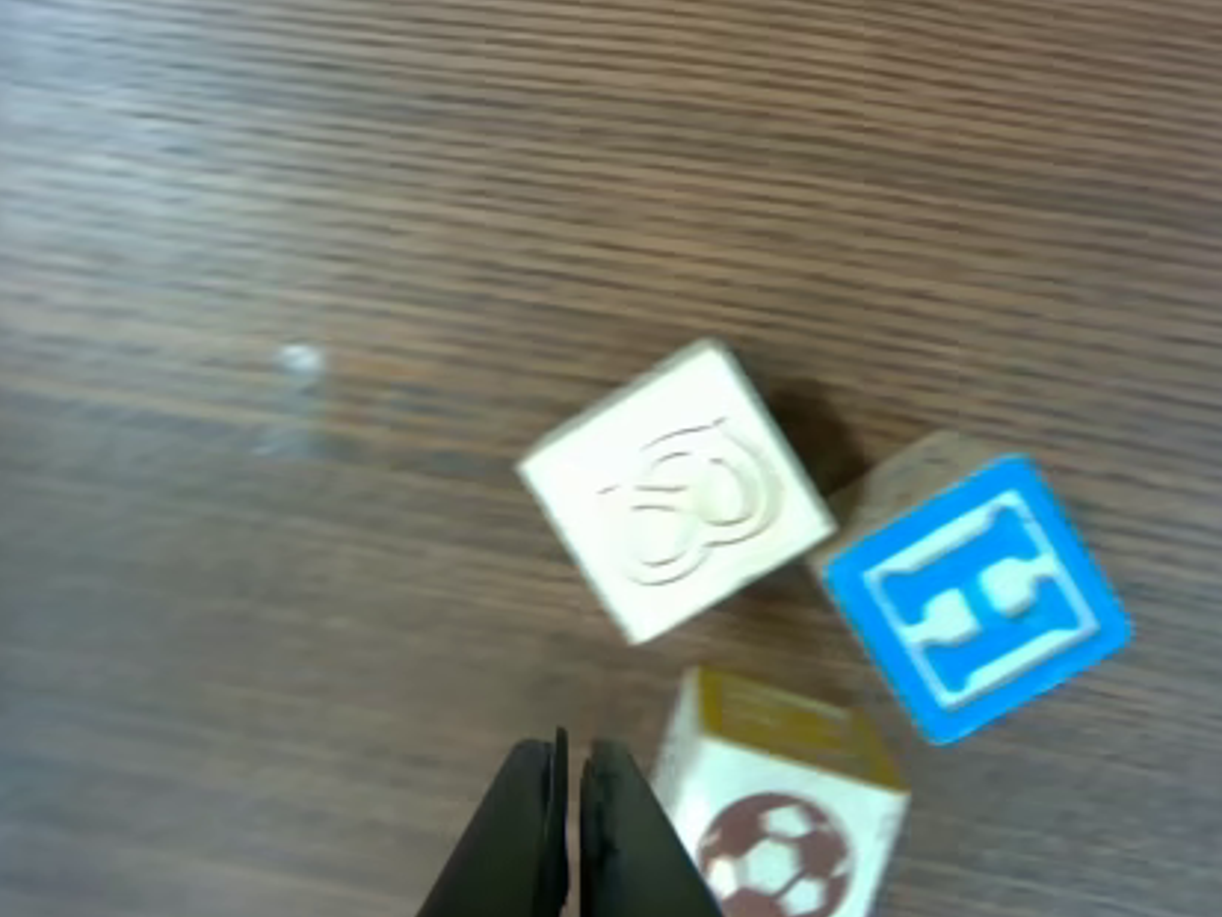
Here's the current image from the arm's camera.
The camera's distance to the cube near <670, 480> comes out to 125 mm.
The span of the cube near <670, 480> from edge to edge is 31 mm.
